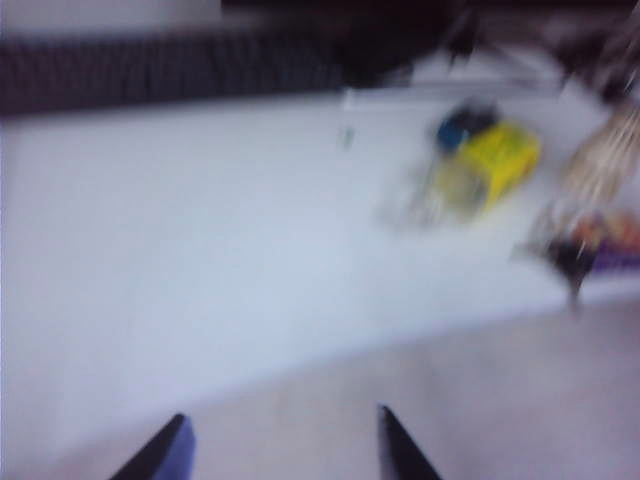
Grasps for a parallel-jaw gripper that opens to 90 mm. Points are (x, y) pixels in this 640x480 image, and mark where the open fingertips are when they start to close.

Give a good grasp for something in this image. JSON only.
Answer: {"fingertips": [[428, 164], [516, 201]]}

